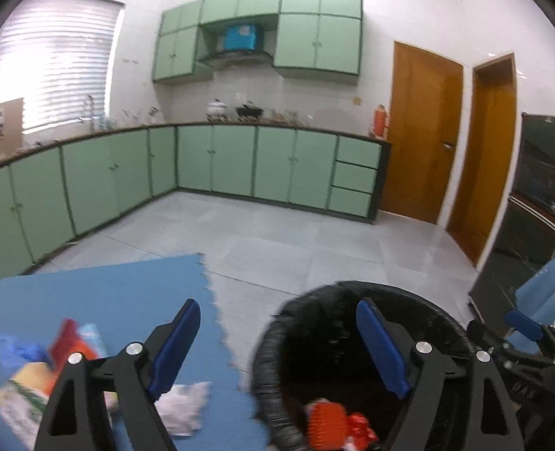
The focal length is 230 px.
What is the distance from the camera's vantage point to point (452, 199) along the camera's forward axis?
2068 millimetres

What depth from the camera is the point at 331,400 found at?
37.1cm

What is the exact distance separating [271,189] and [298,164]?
34.6cm

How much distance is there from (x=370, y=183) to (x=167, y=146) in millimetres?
1986

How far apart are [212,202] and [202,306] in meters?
1.956

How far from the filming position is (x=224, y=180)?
2227mm

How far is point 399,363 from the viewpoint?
62 millimetres

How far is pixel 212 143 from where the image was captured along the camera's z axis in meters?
2.106

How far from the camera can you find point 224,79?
2297mm

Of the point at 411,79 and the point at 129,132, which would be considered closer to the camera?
the point at 129,132

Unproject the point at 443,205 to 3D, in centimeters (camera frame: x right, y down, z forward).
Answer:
(195.4, -26.4, 219.9)

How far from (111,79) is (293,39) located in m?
1.832

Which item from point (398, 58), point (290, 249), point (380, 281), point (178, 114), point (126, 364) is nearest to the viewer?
point (126, 364)

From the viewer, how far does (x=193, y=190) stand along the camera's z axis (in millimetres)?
2372

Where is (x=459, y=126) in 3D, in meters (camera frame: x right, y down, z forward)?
(2.037, -1.159, 1.824)

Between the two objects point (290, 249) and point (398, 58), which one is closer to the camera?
point (290, 249)

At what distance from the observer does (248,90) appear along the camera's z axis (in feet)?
7.528

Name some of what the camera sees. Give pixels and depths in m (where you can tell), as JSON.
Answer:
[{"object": "crumpled white tissue", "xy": [182, 407], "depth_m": 0.152}, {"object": "blue mat", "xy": [101, 294], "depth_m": 0.294}, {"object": "black-lined trash bin", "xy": [278, 343], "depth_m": 0.252}, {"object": "orange foam net", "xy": [325, 426]}, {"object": "dark appliance", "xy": [542, 192]}, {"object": "red plastic bag", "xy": [361, 432]}]
